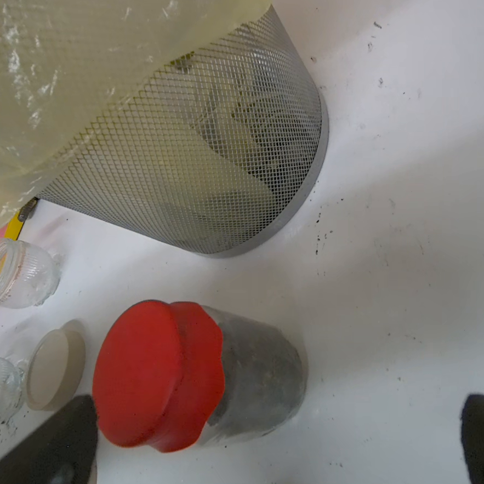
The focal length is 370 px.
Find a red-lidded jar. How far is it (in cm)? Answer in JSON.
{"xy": [195, 376], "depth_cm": 18.1}
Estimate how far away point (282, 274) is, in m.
0.31
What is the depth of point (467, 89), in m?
0.28
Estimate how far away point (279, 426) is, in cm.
25.6
